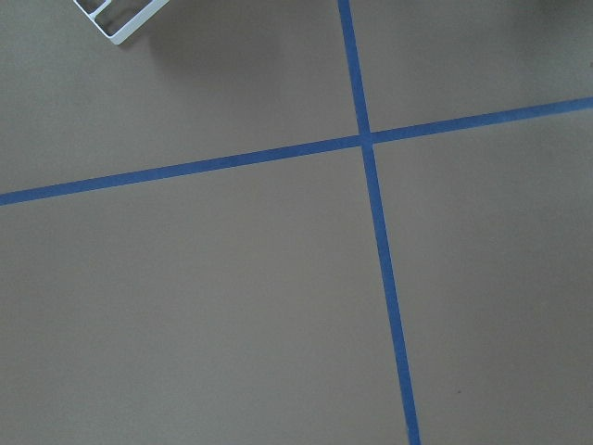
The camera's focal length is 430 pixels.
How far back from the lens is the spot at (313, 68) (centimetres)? roughly 37.8 cm
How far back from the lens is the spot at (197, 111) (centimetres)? roughly 38.0 cm
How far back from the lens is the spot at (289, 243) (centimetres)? roughly 37.5 cm
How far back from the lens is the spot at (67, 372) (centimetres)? roughly 37.9 cm
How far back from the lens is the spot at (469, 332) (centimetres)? roughly 37.0 cm
